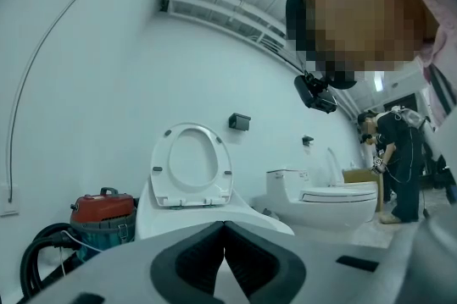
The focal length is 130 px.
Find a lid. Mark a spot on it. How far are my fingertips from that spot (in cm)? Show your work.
Where the fingertips would meet: pixel (230, 218), depth ≈ 11.0 cm
Lid: pixel (191, 163), depth ≈ 58.2 cm
Ahead = object depth − fingertip depth = 58.2 − 11.0 = 47.2 cm
Right of the fingertips ≈ -15.0 cm
Down from the fingertips ≈ -3.3 cm
Distance = √(ahead² + right² + down²) = √(47.2² + (-15.0)² + (-3.3)²) = 49.6 cm
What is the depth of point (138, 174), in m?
0.757
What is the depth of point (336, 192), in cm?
51.6
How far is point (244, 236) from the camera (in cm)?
8.0
